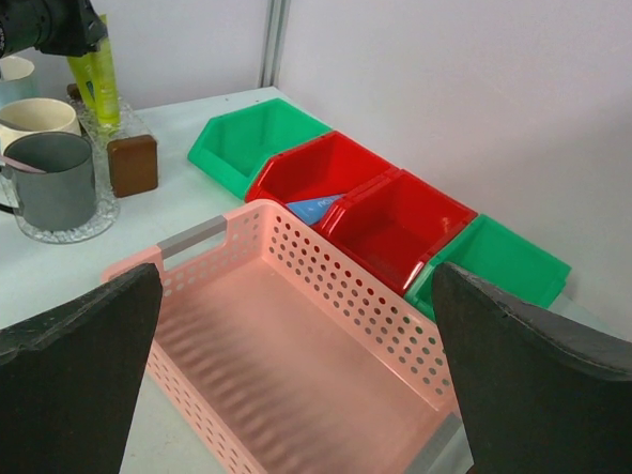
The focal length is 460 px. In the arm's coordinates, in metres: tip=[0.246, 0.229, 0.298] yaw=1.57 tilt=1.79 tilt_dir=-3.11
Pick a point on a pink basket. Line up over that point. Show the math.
Pink basket: at (288, 324)
Spot straight below the gripper: below the picture
Gap right in the picture ≈ 0.032 m
Gap up in the picture ≈ 0.214 m
Picture right, in the arm's axes = (cos(yaw), sin(yaw)) = (cos(1.57), sin(1.57)) = (0.001, 1.000)
Picture up, in the arm's axes = (-sin(yaw), cos(yaw)) = (-1.000, 0.001)
Move = gap right × picture right + gap up × picture up = 0.032 × (0.001, 1.000) + 0.214 × (-1.000, 0.001) = (-0.214, 0.032) m
Goal = tip + move = (0.246, 0.229) + (-0.214, 0.032) = (0.032, 0.261) m
Distance to move = √((-0.214)² + 0.032²) = 0.216 m
Lined up to begin with (within 0.02 m)? 0.216 ≥ 0.02, so no
